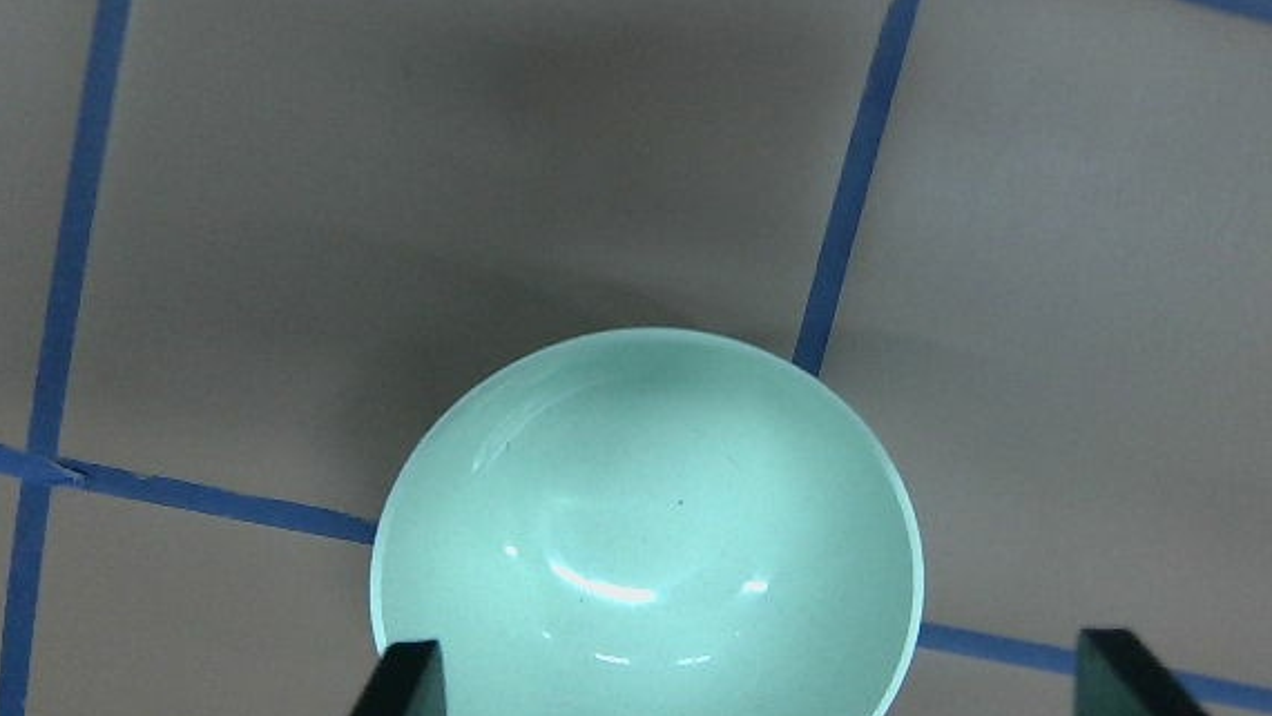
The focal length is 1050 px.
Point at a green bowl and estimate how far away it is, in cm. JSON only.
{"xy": [652, 581], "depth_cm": 34.2}
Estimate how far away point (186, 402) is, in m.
0.34
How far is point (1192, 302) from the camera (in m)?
0.35
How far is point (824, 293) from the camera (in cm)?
34.4
